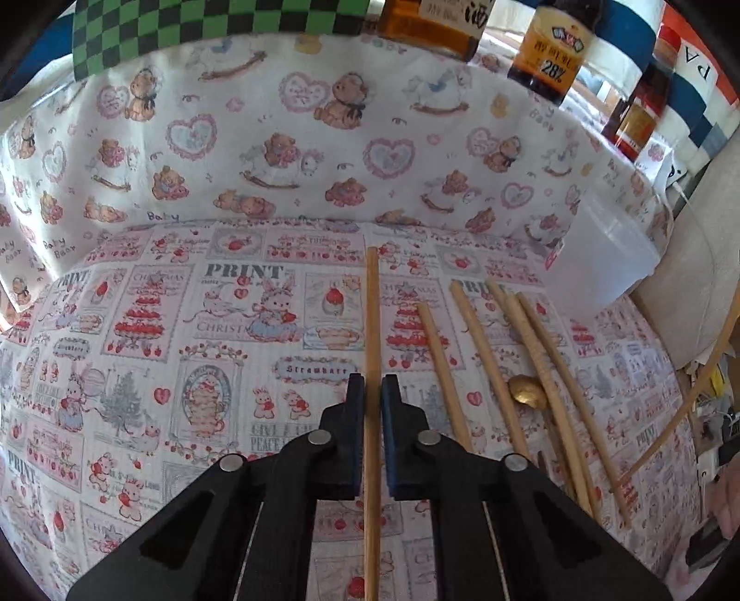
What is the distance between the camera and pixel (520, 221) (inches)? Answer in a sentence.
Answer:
Along the camera's viewing axis, pixel (520, 221) is 9.9 inches out.
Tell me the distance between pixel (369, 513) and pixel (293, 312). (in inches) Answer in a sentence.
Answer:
The estimated distance from pixel (293, 312) to pixel (369, 513) is 4.6 inches.
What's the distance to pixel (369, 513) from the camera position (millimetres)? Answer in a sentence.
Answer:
From the lens, pixel (369, 513) is about 93 millimetres away.
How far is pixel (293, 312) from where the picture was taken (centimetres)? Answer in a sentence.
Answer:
Pixel (293, 312) has a depth from the camera of 16.6 centimetres.
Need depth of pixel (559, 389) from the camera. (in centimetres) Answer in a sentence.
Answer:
The camera is separated from pixel (559, 389) by 17.2 centimetres.
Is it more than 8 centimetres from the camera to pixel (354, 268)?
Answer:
Yes.
